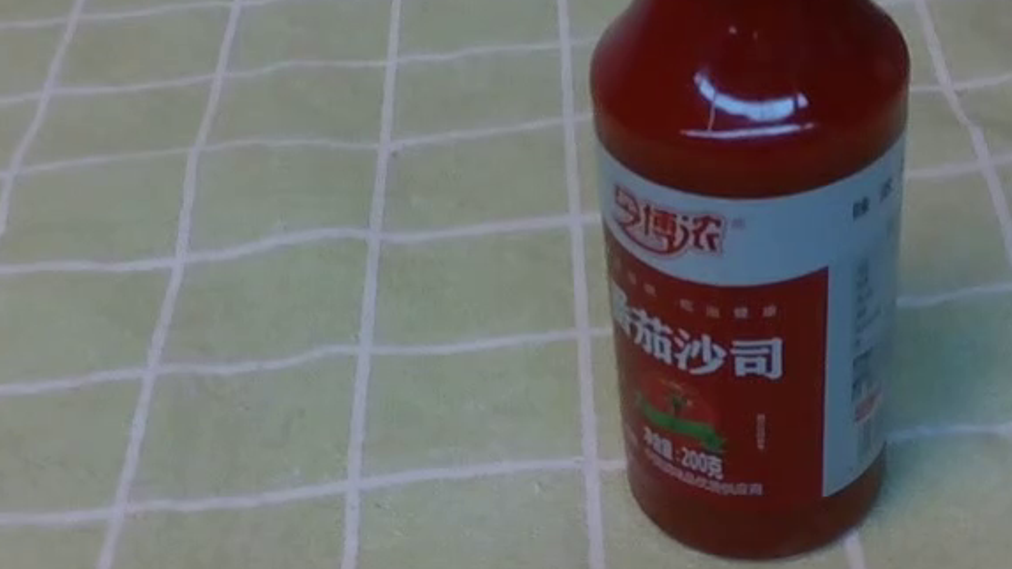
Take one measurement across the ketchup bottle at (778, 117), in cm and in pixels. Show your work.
True size ~ 4.7 cm
Edges: (596, 117), (905, 117)
Size in the image = 905 - 596 = 309 px
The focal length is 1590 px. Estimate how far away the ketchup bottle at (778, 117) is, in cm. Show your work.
Distance = focal length * true size / size in the image = 1590 * 4.7 / 309 = 24.2 cm
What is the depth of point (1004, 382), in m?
0.321
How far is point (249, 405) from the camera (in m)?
0.338
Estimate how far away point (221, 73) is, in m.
0.439
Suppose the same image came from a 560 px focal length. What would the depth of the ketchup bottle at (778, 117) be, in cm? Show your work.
Distance = focal length * true size / size in the image = 560 * 4.7 / 309 = 8.5 cm
